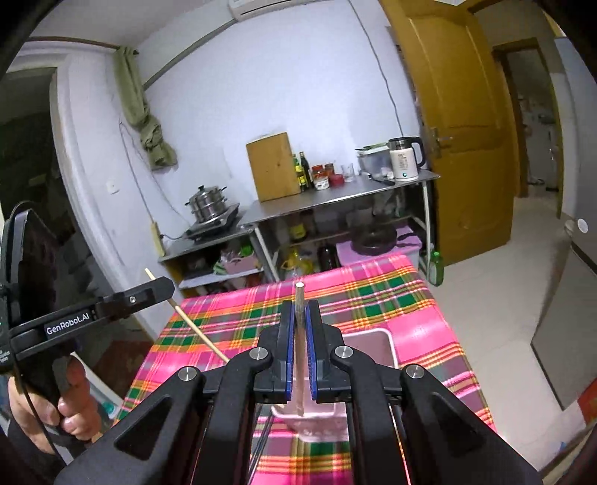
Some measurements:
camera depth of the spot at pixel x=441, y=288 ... 4.2 feet.
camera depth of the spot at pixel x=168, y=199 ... 5.2 feet.
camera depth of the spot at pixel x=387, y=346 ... 0.8 feet.
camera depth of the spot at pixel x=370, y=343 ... 0.9 feet.
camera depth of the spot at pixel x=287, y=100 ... 4.4 feet.
